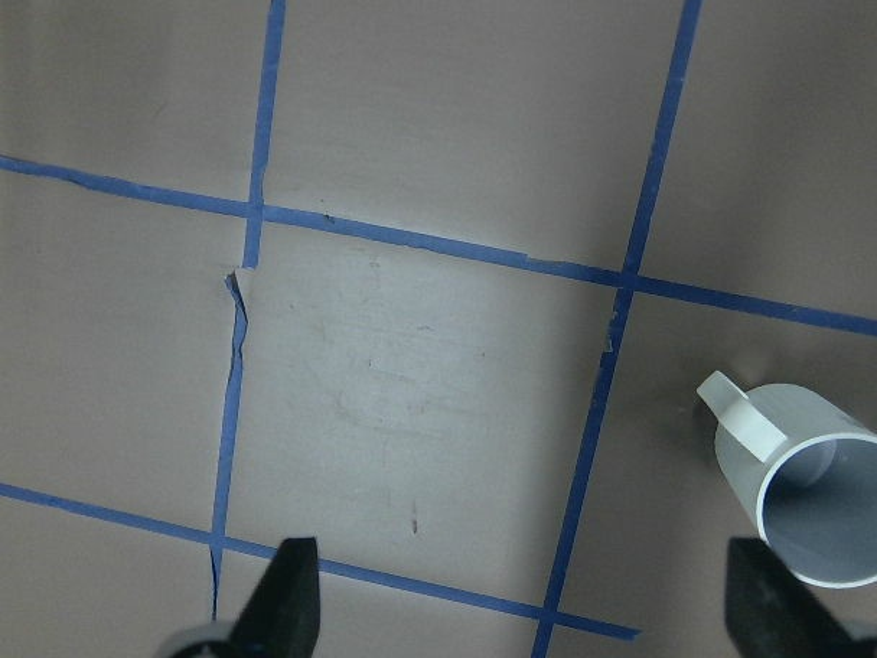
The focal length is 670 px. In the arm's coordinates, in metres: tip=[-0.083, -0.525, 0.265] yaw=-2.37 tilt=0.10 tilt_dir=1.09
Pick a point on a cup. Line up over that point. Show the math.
Cup: at (831, 495)
Spot straight below the gripper: (528, 342)
Offset right in the picture ≈ 0.181 m
Offset up in the picture ≈ -0.089 m
Picture right, in the arm's axes = (cos(yaw), sin(yaw)) = (cos(-2.37), sin(-2.37)) = (-0.717, -0.697)
Picture up, in the arm's axes = (-sin(yaw), cos(yaw)) = (0.697, -0.717)
Move = offset right · picture right + offset up · picture up = 0.181 · (-0.717, -0.697) + (-0.089) · (0.697, -0.717) = (-0.192, -0.062) m
Target = tip + move = (-0.083, -0.525) + (-0.192, -0.062) = (-0.275, -0.587) m
Length of the move = √((-0.192)² + (-0.062)²) = 0.202 m
Lined up before moving (within 0.02 m)? 0.202 ≥ 0.02, so no
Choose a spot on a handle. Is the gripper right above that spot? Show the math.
Handle: at (745, 423)
Spot straight below the gripper: (528, 342)
Offset right in the picture ≈ 0.111 m
Offset up in the picture ≈ -0.027 m
Picture right, in the arm's axes = (cos(yaw), sin(yaw)) = (cos(-2.37), sin(-2.37)) = (-0.717, -0.697)
Picture up, in the arm's axes = (-sin(yaw), cos(yaw)) = (0.697, -0.717)
Move = offset right · picture right + offset up · picture up = 0.111 · (-0.717, -0.697) + (-0.027) · (0.697, -0.717) = (-0.098, -0.058) m
Target = tip + move = (-0.083, -0.525) + (-0.098, -0.058) = (-0.181, -0.583) m
Length of the move = √((-0.098)² + (-0.058)²) = 0.114 m
Lined up (within 0.02 m)? 0.114 ≥ 0.02, so no
